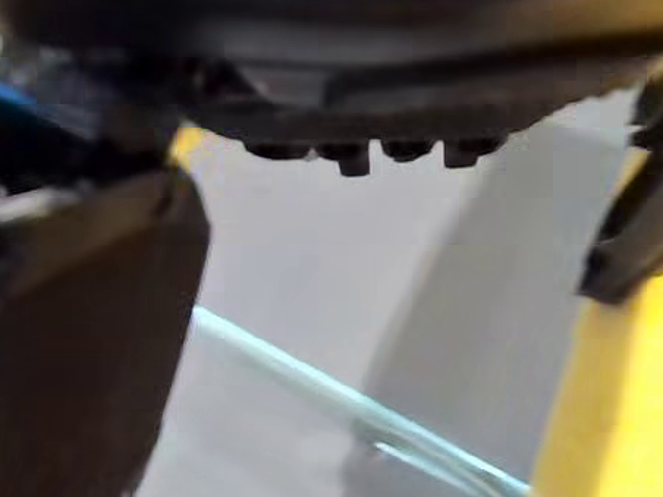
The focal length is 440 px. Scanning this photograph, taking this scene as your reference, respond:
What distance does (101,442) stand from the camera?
0.065m

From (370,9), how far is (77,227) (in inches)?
1.61

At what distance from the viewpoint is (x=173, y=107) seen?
0.206 ft

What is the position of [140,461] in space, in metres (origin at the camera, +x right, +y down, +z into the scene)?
(-0.033, 0.037, 0.078)

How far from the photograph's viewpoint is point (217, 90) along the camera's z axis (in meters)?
0.063

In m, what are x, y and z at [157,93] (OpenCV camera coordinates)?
(-0.023, -0.021, 0.058)

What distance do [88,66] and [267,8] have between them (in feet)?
0.085

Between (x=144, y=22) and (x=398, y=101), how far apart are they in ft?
0.109

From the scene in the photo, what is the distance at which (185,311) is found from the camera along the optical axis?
0.075 m

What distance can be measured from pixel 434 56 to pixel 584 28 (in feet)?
0.054

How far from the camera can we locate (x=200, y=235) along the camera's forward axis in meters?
0.073

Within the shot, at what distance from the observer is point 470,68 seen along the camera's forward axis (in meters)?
0.054

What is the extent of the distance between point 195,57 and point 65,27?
0.048 feet

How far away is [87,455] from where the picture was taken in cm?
6.3

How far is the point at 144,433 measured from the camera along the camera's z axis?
7.6 cm

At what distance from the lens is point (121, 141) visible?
59 mm

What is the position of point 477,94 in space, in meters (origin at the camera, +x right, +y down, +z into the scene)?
(0.020, -0.021, 0.059)
